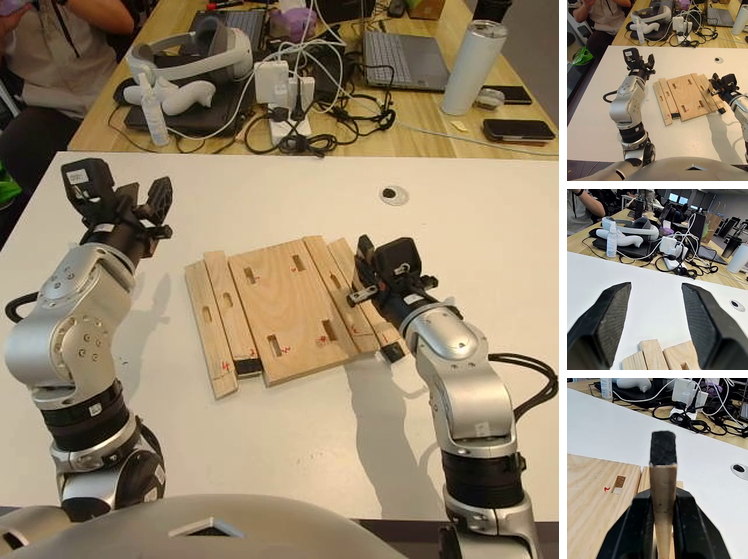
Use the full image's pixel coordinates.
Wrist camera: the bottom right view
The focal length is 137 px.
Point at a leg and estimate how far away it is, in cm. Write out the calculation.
Pixel: (663, 479)
Edges: (651, 497), (675, 497)
Size in pixels = 675 - 651 = 24 px
Real size ≈ 1.3 cm
Distance = focal length · real size / size in pixels = 137 · 1.3 / 24 = 7.4 cm
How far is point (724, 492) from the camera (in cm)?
26.4
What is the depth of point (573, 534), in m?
0.143
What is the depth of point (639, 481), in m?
0.216
